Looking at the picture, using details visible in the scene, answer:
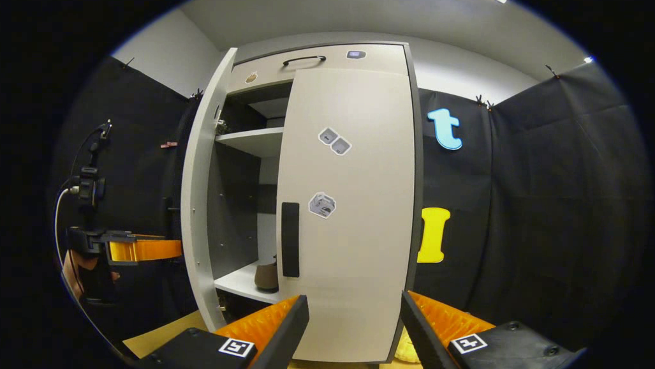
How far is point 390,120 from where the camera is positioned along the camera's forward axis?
35.9 centimetres

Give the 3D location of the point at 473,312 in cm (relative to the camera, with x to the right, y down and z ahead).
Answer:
(82.0, 81.0, 71.0)

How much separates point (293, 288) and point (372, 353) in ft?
0.891

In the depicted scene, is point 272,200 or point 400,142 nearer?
point 400,142

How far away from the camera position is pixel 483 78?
99.6 centimetres

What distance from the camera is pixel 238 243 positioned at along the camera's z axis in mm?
604

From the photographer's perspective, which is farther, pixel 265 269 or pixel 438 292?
pixel 438 292

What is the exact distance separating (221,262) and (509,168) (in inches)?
53.27

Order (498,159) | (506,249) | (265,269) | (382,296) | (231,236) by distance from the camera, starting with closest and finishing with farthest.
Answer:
(382,296) → (265,269) → (231,236) → (506,249) → (498,159)

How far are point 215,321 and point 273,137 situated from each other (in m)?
0.602

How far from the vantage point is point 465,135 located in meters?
0.897

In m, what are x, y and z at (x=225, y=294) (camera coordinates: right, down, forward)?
(-0.320, 0.356, 0.470)

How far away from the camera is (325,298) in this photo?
33.1 centimetres

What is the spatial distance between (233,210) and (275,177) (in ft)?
0.697

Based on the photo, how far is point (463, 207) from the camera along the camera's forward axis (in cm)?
84.4

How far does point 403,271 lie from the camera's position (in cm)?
32.2

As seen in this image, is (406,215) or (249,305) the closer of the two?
(406,215)

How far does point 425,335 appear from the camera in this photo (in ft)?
0.220

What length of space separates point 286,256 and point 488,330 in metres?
0.326

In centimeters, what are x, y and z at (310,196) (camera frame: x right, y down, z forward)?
(-2.9, 2.4, 35.2)

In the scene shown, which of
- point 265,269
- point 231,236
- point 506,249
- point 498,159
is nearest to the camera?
point 265,269

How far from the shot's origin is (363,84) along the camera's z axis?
37.4 cm

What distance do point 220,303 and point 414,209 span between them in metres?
0.587
